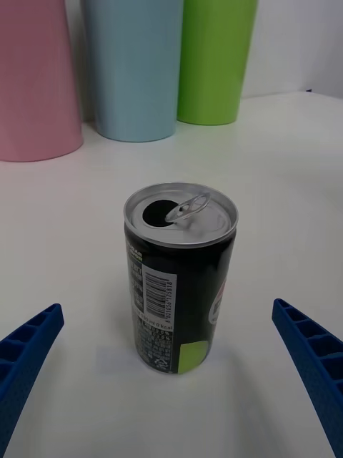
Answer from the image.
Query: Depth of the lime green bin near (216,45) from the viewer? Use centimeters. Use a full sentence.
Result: Along the camera's viewing axis, the lime green bin near (216,45) is 48.3 cm out.
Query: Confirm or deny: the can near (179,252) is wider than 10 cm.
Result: No.
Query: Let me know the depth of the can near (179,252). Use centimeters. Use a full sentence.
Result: The can near (179,252) appears at a camera distance of 11.2 cm.
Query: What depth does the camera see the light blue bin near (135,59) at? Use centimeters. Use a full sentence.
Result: Seen from the camera, the light blue bin near (135,59) lies at a depth of 40.6 cm.
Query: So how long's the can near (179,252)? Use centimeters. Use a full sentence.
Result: The physical length of the can near (179,252) comes to roughly 11.3 cm.
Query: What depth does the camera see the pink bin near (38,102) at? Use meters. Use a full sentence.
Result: In camera coordinates, the pink bin near (38,102) has a depth of 0.373 m.
